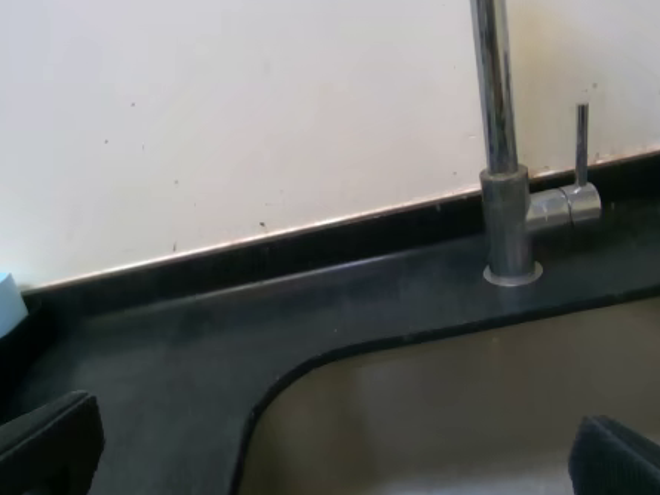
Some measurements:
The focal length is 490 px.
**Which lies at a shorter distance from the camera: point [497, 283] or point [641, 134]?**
point [497, 283]

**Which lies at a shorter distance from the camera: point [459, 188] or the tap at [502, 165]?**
tap at [502, 165]

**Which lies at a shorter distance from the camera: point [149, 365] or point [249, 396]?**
point [249, 396]

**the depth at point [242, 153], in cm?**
49.5

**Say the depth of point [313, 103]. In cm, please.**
47.6

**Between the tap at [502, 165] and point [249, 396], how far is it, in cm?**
27.5

